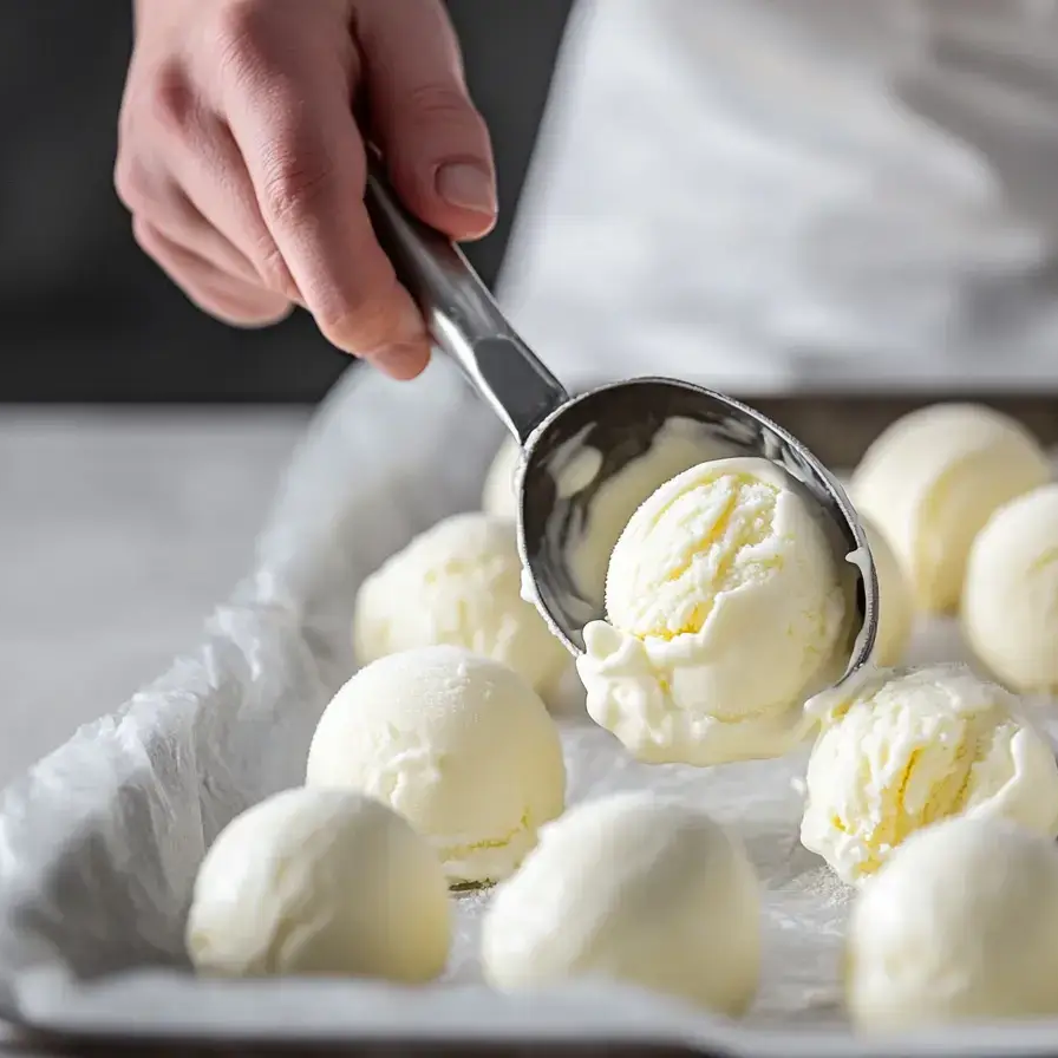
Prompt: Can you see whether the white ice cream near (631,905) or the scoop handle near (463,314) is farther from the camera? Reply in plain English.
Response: Of the white ice cream near (631,905) and the scoop handle near (463,314), the more distant from the viewpoint is the scoop handle.

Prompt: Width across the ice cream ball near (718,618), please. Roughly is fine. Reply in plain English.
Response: Edge to edge, the ice cream ball near (718,618) spans 0.05 m.

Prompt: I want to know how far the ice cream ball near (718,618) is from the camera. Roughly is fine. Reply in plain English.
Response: In this image, the depth of the ice cream ball near (718,618) is roughly 0.55 m.

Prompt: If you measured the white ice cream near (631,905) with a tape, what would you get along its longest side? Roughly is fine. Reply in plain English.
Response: End to end, the white ice cream near (631,905) spans about 0.05 m.

